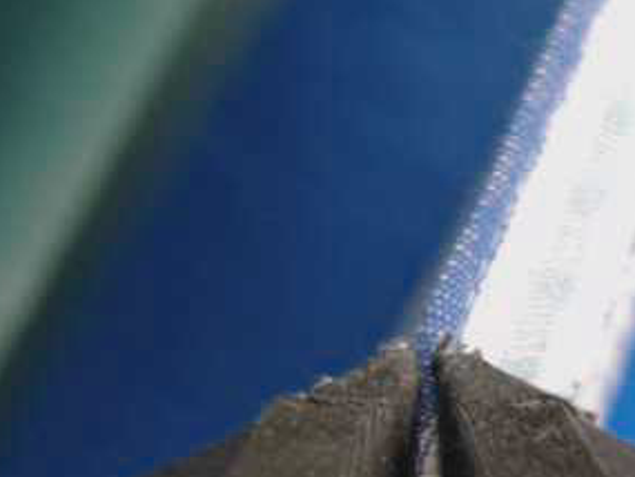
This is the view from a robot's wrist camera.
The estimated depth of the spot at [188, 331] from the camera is 41.9 centimetres.
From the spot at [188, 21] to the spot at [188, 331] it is 10.6 centimetres.
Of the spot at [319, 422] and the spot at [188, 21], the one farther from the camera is the spot at [188, 21].
